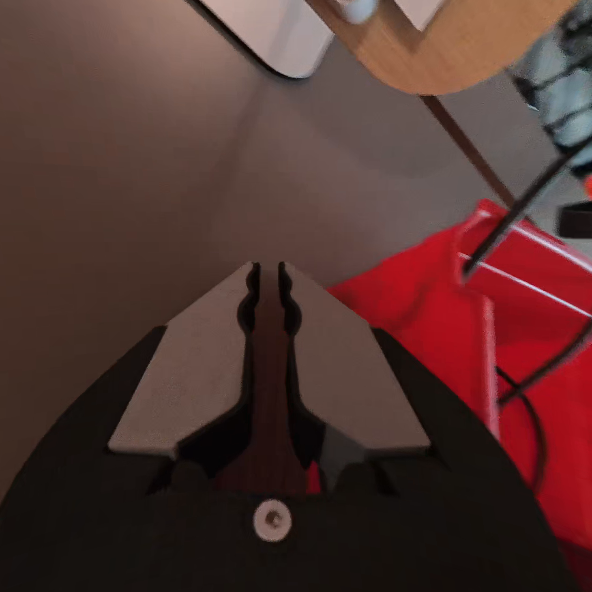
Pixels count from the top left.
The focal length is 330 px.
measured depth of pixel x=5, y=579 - 43 millimeters.
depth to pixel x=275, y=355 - 180 millimeters.
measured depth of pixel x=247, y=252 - 181 millimeters.
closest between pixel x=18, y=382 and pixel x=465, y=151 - Pixel x=18, y=382.
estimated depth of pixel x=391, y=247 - 248 millimeters.
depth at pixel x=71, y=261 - 133 millimeters.
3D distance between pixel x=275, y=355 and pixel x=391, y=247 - 126 millimeters.
